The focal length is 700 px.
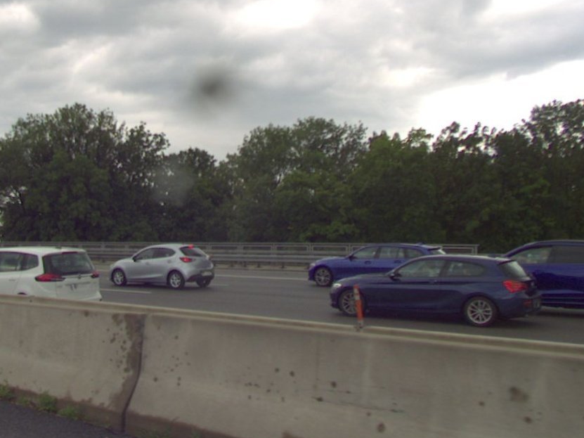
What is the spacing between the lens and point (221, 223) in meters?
79.3

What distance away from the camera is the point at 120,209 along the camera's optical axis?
253 ft

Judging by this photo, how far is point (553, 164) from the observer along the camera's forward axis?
251ft

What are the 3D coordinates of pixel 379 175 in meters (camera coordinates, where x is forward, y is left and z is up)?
(77.02, -8.64, 4.41)

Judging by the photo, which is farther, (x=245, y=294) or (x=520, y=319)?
(x=245, y=294)

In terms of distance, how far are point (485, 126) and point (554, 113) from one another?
25.5 ft

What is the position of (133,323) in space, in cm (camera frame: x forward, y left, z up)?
(1047, 242, -155)

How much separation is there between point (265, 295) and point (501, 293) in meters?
8.08

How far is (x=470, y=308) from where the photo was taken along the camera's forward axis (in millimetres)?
15116

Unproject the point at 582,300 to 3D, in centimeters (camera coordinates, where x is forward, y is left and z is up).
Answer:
(1669, -601, -169)

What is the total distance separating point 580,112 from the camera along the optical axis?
81.5m

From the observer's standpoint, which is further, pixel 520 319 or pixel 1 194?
pixel 1 194

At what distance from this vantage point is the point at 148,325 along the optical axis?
406 inches

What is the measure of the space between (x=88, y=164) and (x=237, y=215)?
1672 centimetres

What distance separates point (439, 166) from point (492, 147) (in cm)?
538

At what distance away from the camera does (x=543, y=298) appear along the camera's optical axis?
1459 centimetres

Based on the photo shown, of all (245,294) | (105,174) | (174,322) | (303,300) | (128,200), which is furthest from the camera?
(128,200)

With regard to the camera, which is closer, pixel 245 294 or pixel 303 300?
pixel 303 300

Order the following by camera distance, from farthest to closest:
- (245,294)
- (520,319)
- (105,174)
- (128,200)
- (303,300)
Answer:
(128,200) > (105,174) > (245,294) > (303,300) > (520,319)

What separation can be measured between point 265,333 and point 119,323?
2.57m

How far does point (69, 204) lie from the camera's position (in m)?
71.9

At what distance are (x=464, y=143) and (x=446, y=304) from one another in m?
62.0

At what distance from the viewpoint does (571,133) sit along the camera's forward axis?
77.0m
